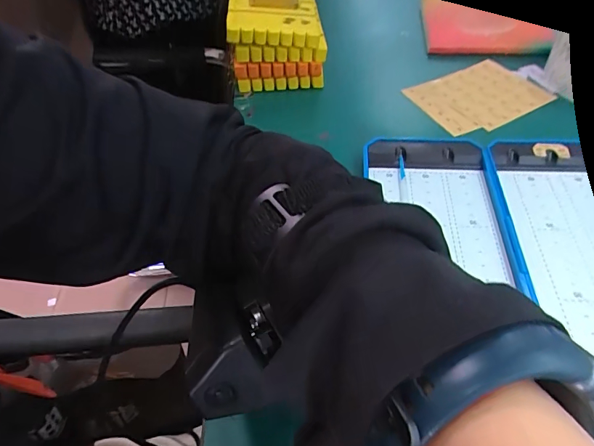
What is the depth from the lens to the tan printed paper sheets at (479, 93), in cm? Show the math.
Edges: (402, 89), (556, 98)
True size across the line of sight ≈ 13.5 cm
Size in the image = √((556 − 402)² + (98 − 89)²) = 154 px
Focal length ≈ 420 px
Distance = focal length × true size ÷ size in the image = 420 × 13.5 ÷ 154 = 36.8 cm
